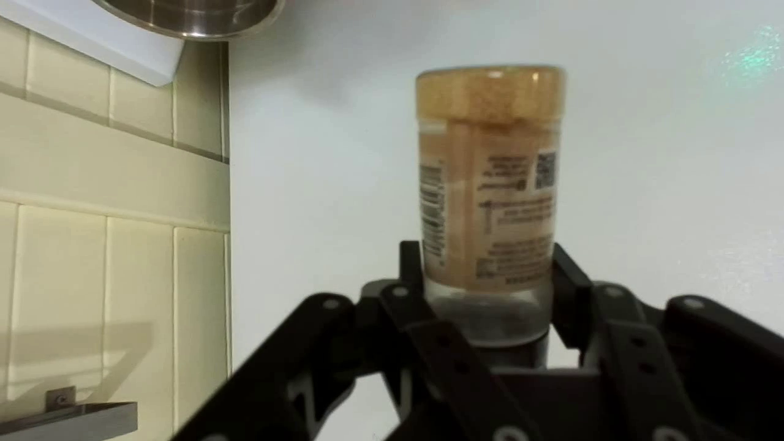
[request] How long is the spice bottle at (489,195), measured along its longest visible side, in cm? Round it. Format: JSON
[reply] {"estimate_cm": 8}
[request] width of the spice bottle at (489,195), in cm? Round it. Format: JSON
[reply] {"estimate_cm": 4}
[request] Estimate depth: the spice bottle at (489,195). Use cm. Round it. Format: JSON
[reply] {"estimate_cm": 12}
